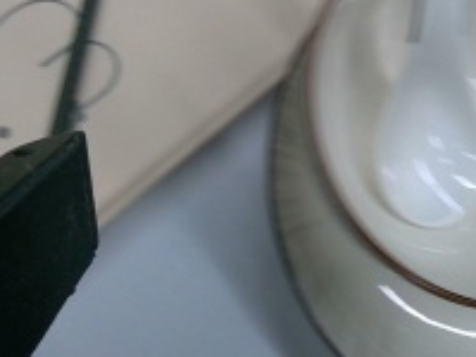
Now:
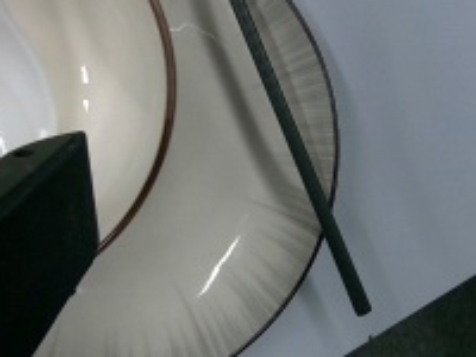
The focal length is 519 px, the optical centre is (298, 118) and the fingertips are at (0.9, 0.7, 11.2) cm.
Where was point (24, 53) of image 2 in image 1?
[469, 100]
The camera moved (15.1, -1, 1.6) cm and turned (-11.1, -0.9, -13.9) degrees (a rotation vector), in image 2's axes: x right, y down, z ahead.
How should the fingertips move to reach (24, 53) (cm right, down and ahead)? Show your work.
Match in image 1: (469, 100)
Lens distortion: small
Without the rotation = (469, 100) rotated by (11.1, 0.9, 13.9) degrees = (493, 42)
Shift in x = 493 - 24 = 469 px
Pixels from centre = 493 - 298 = 195 px
Depth = (focal length · move right - pixels from centre · move ahead) / shift = (519 · 15.1 - 195 · 1.6) / 469 = (7836.9 - 312) / 469 = 7524.9 / 469 = 16.0 cm
Right of the camera = (x - centre x) · depth / focal length = (24 - 298) · 16.0 / 519 = -8.4 cm
Down from the camera = (y - centre y) · depth / focal length = (53 - 118) · 16.0 / 519 = -2.0 cm
Offset = (right, down, depth) - fingertips = (-8.4, -2.0, 16.0) - (0.9, 0.7, 11.2) = (-9.3, -2.7, 4.8) cm
Between the fingers? no
